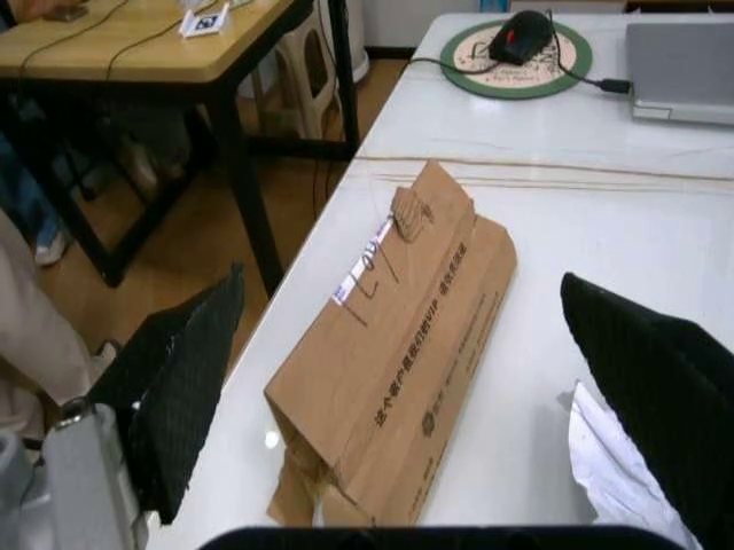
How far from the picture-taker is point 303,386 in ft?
0.694

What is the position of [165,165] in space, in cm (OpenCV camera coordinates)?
(-100.6, -41.7, 187.4)

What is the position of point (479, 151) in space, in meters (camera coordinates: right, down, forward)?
(0.134, -0.107, 0.430)

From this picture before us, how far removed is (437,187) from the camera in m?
0.303

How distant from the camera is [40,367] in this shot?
102.4 centimetres

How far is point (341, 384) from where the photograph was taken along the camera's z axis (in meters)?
0.220

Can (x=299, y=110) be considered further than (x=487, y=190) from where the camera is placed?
Yes

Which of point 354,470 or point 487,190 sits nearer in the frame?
point 354,470

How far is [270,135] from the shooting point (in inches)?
79.26

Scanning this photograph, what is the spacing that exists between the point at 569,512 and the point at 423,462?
0.289 ft

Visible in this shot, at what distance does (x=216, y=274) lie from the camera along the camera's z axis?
154.4cm

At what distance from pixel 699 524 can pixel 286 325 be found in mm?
288

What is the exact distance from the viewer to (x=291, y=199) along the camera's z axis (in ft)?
5.787

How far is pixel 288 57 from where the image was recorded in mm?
1756

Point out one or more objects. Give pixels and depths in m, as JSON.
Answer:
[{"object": "crumpled white paper", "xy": [625, 477], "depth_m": 0.219}]

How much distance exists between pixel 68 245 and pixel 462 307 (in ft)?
7.106

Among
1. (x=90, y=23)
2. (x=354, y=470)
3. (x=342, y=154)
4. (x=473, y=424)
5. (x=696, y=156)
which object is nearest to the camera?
(x=354, y=470)

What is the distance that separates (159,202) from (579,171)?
187.8 centimetres
